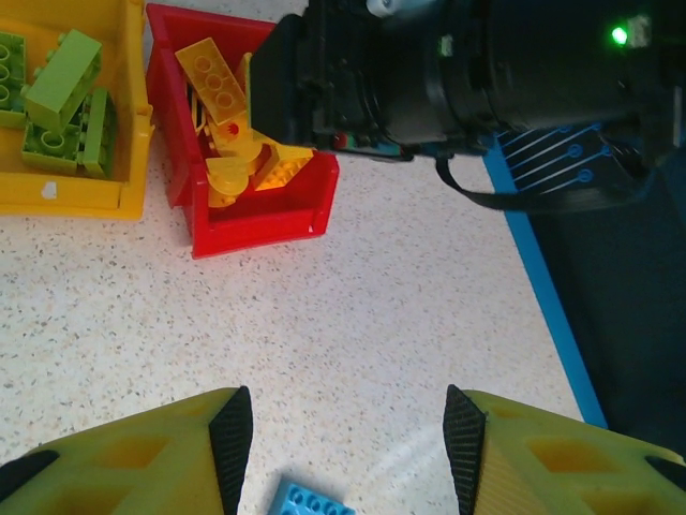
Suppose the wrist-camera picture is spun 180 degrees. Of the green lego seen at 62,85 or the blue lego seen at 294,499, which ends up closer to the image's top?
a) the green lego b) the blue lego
b)
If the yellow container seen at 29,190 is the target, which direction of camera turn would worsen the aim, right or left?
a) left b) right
b)
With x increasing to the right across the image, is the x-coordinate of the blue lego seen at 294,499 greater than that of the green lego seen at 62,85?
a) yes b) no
a)
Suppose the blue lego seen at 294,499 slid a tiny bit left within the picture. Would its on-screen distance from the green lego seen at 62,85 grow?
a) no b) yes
a)
